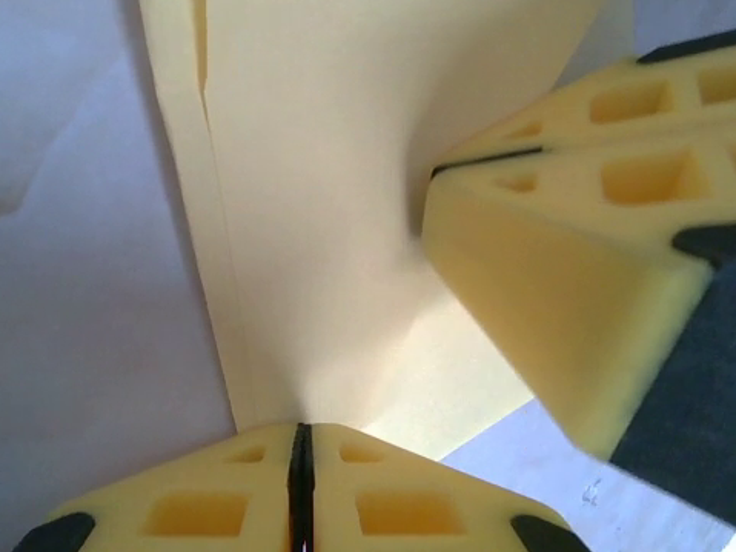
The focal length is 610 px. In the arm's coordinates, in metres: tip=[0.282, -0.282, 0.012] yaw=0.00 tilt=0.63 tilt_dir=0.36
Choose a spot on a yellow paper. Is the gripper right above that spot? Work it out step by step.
Yellow paper: pixel (352, 103)
Going straight down, the gripper lands at: (298, 449)
Gap right in the picture ≈ 0.008 m
Gap up in the picture ≈ 0.053 m
Picture right, in the arm's axes = (cos(yaw), sin(yaw)) = (cos(0.00), sin(0.00)) = (1.000, 0.000)
Picture up, in the arm's axes = (-sin(yaw), cos(yaw)) = (0.000, 1.000)
Move = gap right × picture right + gap up × picture up = 0.008 × (1.000, 0.000) + 0.053 × (0.000, 1.000) = (0.008, 0.053) m
Goal = tip + move = (0.282, -0.282) + (0.008, 0.053) = (0.290, -0.229) m
Length of the move = √(0.008² + 0.053²) = 0.054 m
Lined up (within 0.02 m)? 0.054 ≥ 0.02, so no
